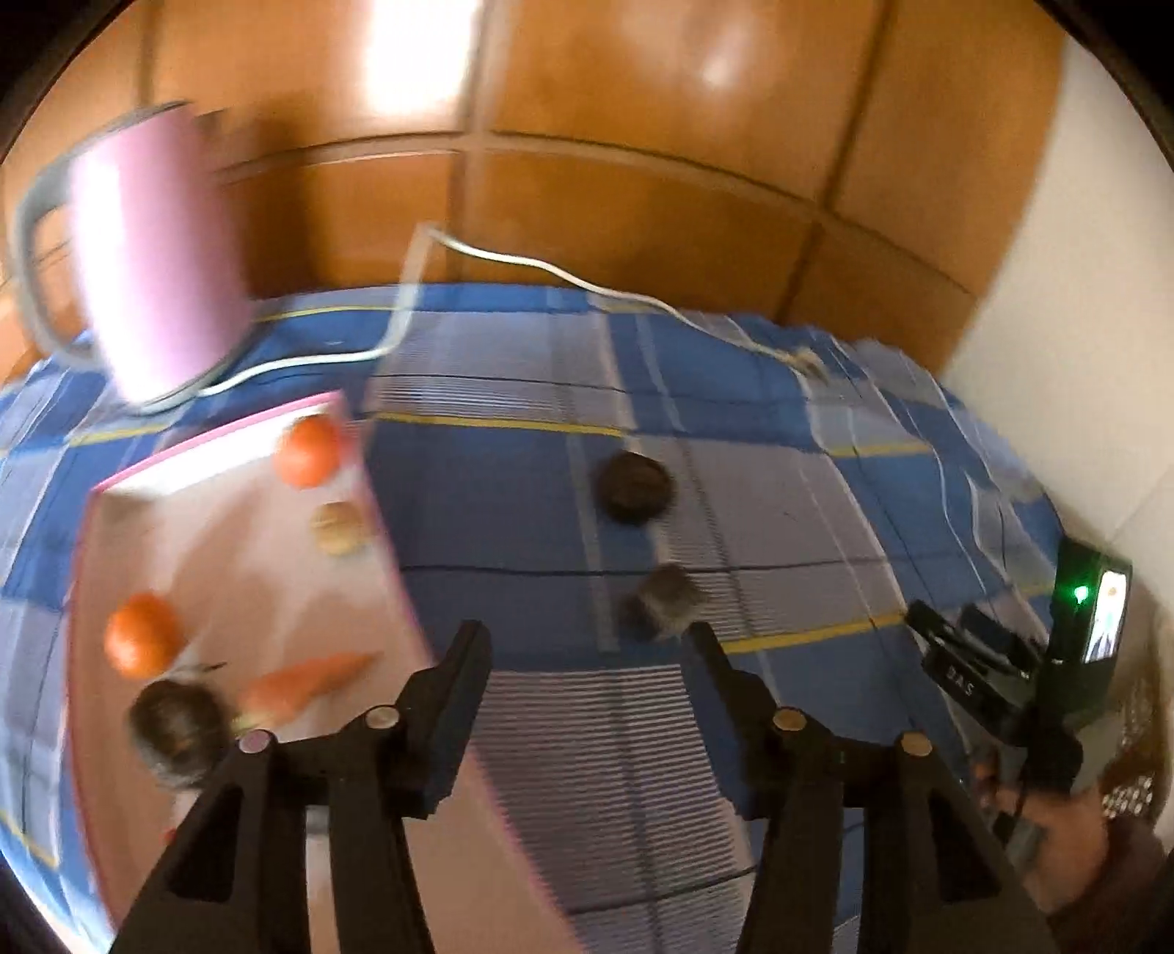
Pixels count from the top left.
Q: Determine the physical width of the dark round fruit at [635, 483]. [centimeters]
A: 4.1 centimeters
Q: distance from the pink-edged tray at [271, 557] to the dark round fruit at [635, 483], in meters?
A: 0.194 meters
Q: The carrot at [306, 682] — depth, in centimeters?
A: 14.0 centimeters
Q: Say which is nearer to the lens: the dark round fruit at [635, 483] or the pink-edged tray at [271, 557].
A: the pink-edged tray
